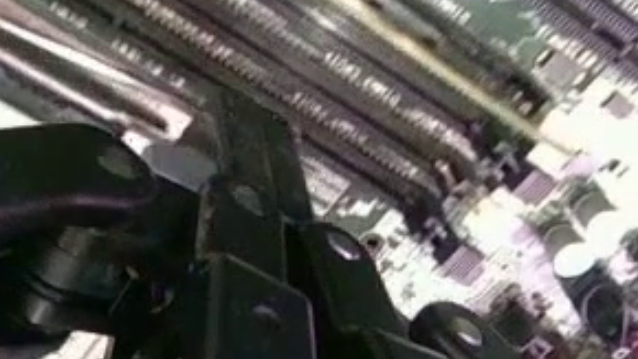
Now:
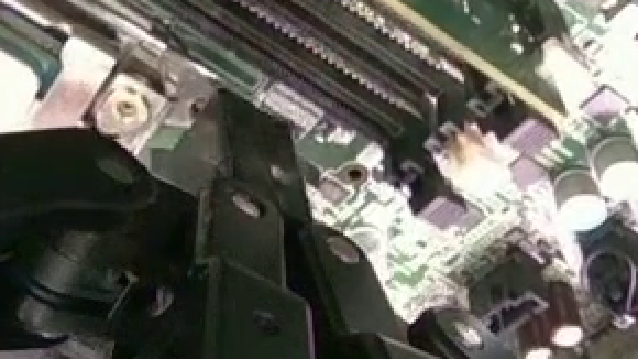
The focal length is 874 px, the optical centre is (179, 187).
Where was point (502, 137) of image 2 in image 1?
[512, 189]
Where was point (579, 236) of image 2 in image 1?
[571, 282]
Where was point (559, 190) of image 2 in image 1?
[550, 243]
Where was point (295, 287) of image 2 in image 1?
on the gripper
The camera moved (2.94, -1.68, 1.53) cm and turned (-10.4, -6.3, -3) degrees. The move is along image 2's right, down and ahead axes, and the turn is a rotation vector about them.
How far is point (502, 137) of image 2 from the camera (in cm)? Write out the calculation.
In image 1: (512, 189)
Lens distortion: small
With the camera's turn undone = (512, 189) rotated by (10.4, 6.3, 3) degrees = (637, 46)
Shift in x = 637 − 502 = 135 px
Pixels from centre = 637 − 179 = 458 px
Depth = (focal length × move right − pixels from centre × move ahead) / shift = (874 × 2.94 − 458 × 1.53) / 135 = (2569.56 − 700.74) / 135 = 1868.82 / 135 = 13.8 cm
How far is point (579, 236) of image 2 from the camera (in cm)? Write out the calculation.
In image 1: (571, 282)
Lens distortion: small
With the camera's turn undone = (571, 282) rotated by (10.4, 6.3, 3) degrees = (689, 148)
Shift in x = 689 − 579 = 110 px
Pixels from centre = 689 − 179 = 510 px
Depth = (focal length × move right − pixels from centre × move ahead) / shift = (874 × 2.94 − 510 × 1.53) / 110 = (2569.56 − 780.3) / 110 = 1789.26 / 110 = 16.3 cm
